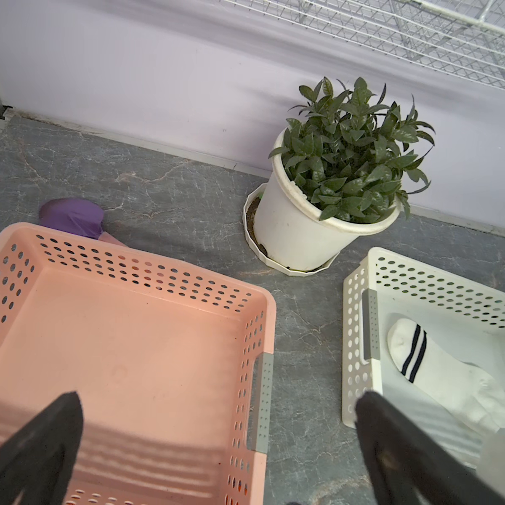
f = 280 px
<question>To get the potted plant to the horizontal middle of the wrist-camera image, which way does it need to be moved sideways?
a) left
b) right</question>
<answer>a</answer>
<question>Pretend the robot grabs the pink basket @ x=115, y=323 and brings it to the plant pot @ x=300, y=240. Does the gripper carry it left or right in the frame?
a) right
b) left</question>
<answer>a</answer>
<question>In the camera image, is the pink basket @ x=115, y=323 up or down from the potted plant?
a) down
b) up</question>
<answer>a</answer>
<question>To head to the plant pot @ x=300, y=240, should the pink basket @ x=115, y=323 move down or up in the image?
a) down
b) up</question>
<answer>b</answer>
